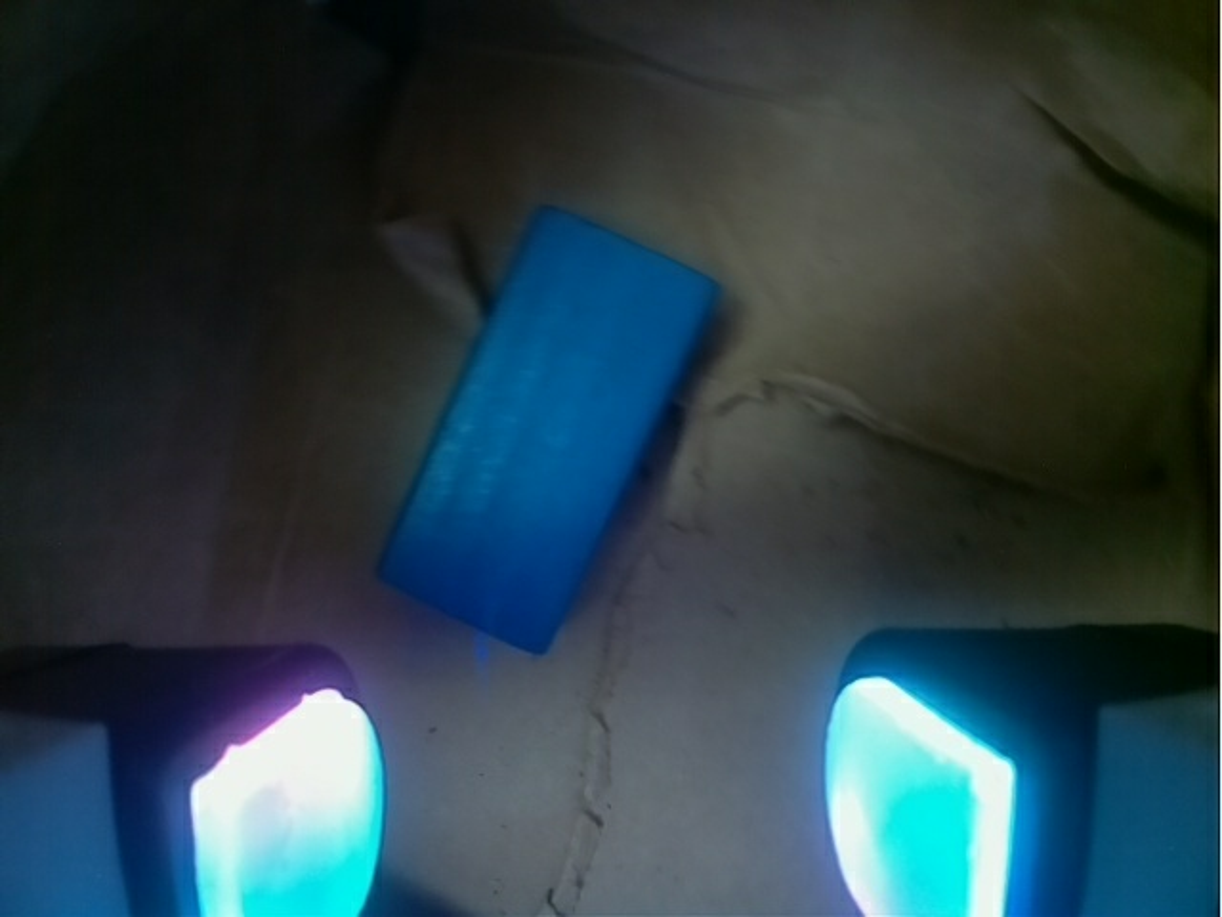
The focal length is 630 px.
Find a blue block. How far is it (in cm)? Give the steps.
Pixel: (600, 319)
Edge pixels: (460, 618), (633, 243)
Span in the image = sqrt((633 - 460)**2 + (618 - 243)**2) = 413 px
True span ~ 6.4 cm
Distance from the camera = focal length * true span / span in the image = 630 * 6.4 / 413 = 9.8 cm
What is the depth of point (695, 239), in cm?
11.2
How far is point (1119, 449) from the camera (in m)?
0.106
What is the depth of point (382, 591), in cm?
11.4
